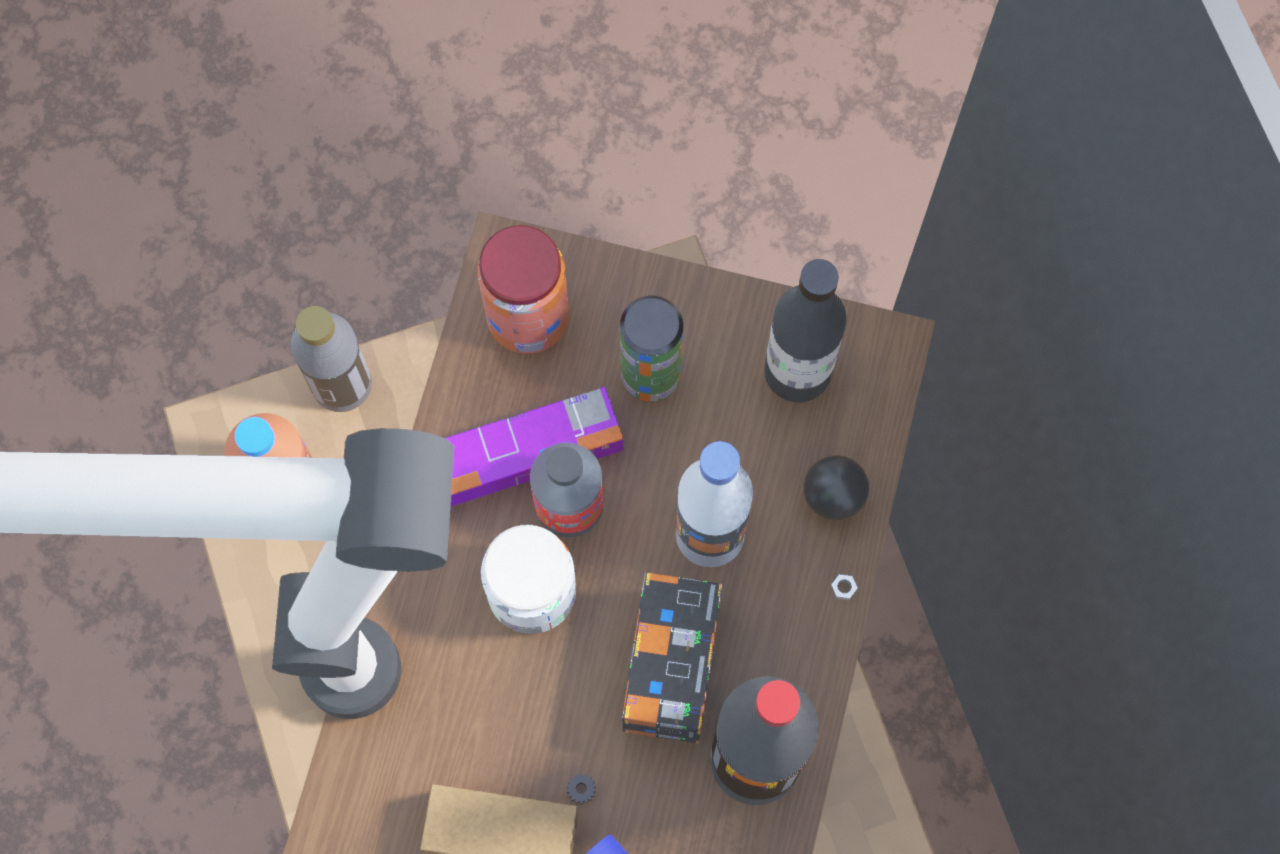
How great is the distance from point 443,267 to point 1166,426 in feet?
4.74

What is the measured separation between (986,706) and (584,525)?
0.93 meters

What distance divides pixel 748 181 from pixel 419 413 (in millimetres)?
1166

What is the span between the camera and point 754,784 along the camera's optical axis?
1.57m

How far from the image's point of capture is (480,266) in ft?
5.56

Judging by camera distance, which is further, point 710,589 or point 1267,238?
point 710,589

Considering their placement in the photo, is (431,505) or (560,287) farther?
(560,287)

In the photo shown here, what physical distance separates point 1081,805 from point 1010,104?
0.88 metres

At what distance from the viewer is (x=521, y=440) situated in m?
1.75

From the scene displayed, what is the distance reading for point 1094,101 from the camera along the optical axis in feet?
4.89

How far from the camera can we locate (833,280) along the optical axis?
1586mm

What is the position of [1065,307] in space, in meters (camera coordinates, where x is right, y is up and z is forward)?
(0.358, 0.101, 1.708)

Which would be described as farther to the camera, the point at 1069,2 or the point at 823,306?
the point at 823,306

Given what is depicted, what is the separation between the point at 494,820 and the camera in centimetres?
165.0

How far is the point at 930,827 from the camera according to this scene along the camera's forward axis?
2597 millimetres

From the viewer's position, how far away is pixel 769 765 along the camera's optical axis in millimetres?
1506

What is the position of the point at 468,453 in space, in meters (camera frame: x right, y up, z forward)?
(-0.148, -0.023, 1.747)
